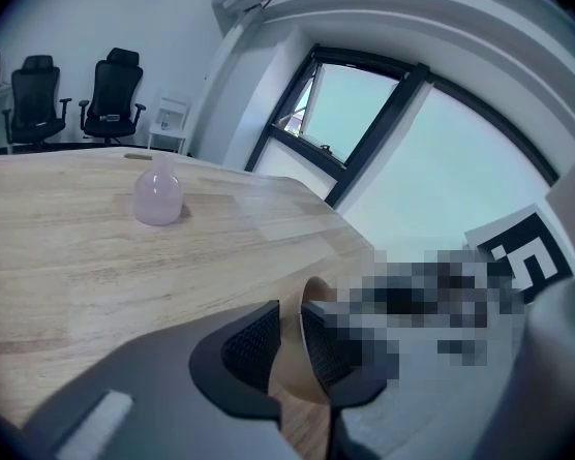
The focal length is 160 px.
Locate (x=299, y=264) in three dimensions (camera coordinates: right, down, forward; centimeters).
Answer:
(2.2, 6.4, 29.0)

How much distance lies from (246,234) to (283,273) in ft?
0.321

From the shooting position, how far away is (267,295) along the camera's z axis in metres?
0.204

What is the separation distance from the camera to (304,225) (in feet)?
1.419

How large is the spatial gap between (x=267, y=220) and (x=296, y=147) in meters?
1.041

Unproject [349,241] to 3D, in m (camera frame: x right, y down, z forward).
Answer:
(0.213, 0.040, 0.519)

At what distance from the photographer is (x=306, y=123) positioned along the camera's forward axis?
1.381 m

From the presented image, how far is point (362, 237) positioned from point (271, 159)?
3.699 feet

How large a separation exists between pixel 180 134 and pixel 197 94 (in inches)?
20.40

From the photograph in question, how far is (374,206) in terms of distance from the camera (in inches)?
35.45

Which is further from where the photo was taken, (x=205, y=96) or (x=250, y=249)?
(x=205, y=96)

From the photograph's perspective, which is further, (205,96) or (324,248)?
(205,96)

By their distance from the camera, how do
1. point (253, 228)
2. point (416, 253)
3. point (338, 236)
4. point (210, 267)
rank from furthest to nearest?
1. point (416, 253)
2. point (338, 236)
3. point (253, 228)
4. point (210, 267)

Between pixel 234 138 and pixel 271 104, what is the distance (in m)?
0.454

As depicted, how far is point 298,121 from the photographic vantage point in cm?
140.6

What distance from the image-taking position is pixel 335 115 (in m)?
1.098

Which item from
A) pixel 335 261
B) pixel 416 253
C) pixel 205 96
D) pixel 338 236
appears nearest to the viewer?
pixel 335 261

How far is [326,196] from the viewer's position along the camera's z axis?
1.070 m

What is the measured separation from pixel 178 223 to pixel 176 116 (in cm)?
218.4

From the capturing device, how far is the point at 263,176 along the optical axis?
591mm

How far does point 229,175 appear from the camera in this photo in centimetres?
44.0

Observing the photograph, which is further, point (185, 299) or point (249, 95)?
point (249, 95)

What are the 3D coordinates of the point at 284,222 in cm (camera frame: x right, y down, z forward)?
(-0.7, -1.8, 38.8)
